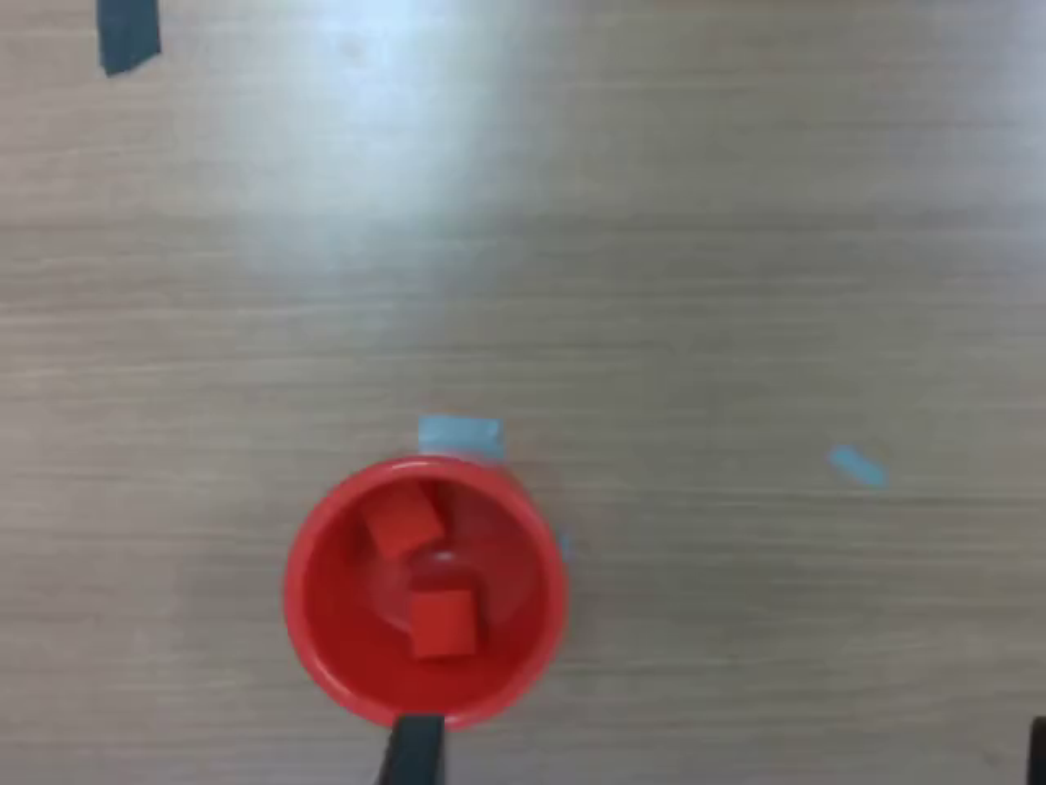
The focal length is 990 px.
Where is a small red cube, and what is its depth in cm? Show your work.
Position in the image: (442, 614)
Edges: (442, 591), (445, 657)
Span in the image = sqrt((445 - 442)**2 + (657 - 591)**2) = 66 px
Physical span ~ 2.6 cm
Distance from the camera = focal length * physical span / span in the image = 990 * 2.6 / 66 = 39.0 cm
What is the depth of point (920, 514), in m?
0.406
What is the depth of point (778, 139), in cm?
38.5
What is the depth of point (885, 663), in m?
0.415
